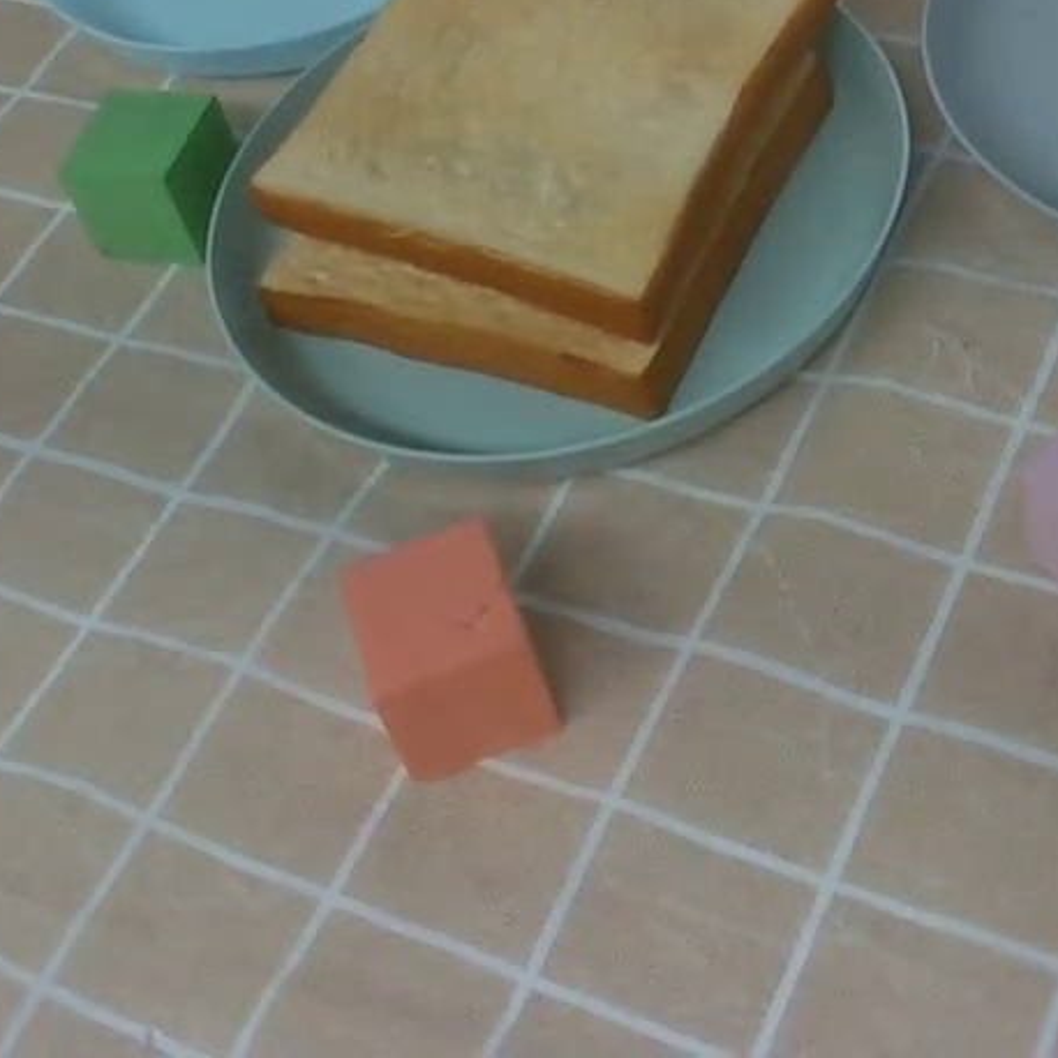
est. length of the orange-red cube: 4.8 cm
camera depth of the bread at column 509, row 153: 51.8 cm
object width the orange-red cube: 3.3 cm
